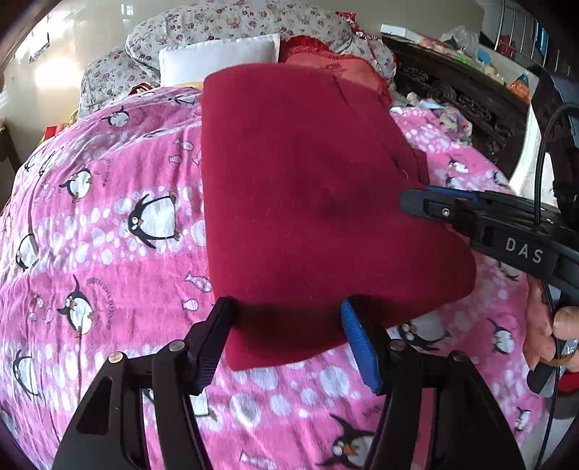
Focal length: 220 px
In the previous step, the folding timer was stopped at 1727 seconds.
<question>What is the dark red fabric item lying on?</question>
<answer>A pink patterned bedspread</answer>
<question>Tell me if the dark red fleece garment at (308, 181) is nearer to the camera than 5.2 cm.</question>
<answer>No</answer>
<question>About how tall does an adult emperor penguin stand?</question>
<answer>A little over 1 metre</answer>
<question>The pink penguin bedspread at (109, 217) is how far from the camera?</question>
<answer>15 cm</answer>
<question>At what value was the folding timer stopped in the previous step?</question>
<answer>It was stopped at 1727 seconds.</answer>
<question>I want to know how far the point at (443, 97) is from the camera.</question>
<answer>64 cm</answer>
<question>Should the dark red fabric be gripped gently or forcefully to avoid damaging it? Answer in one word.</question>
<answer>Gently</answer>
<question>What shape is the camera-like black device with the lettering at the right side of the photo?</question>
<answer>It is roughly a long cylinder.</answer>
